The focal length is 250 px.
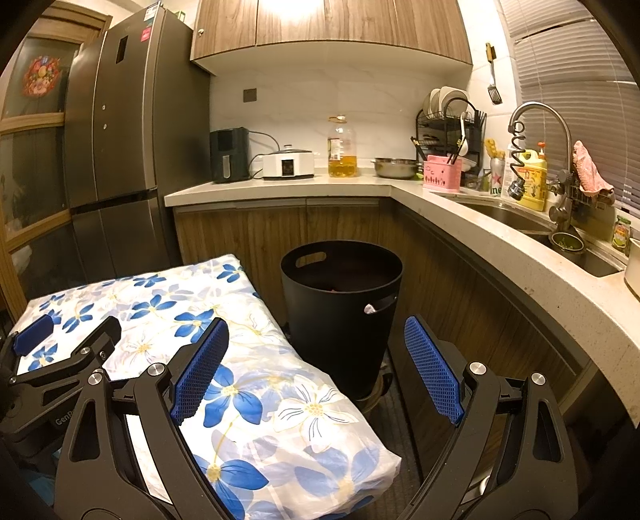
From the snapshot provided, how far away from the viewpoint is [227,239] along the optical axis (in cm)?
101.1

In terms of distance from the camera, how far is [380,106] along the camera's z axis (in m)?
1.264

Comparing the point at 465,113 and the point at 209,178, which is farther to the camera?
the point at 209,178

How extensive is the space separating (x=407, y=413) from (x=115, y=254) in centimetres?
148.0

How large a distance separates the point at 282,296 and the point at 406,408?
739mm

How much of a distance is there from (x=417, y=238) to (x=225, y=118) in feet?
4.360

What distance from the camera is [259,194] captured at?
3.037 feet

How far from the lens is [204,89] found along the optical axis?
1.114m

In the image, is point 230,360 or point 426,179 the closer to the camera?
point 230,360

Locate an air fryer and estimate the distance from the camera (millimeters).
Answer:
(230, 156), 1145 millimeters

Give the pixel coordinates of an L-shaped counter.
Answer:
(480, 216)

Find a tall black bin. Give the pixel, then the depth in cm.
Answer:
[342,312], 35.0 cm

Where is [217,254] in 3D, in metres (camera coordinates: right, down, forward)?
(-0.451, -0.001, 1.038)

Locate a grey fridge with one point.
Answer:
(120, 132)

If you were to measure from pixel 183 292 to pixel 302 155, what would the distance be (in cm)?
88.9

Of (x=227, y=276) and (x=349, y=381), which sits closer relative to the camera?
(x=349, y=381)

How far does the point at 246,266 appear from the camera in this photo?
1056mm

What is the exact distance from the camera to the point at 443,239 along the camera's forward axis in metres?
0.544

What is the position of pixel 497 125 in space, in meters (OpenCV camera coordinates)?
(0.859, -0.614, 0.797)

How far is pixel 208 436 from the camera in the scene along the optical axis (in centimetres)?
19.4

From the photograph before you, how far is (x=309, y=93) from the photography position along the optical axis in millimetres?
1242
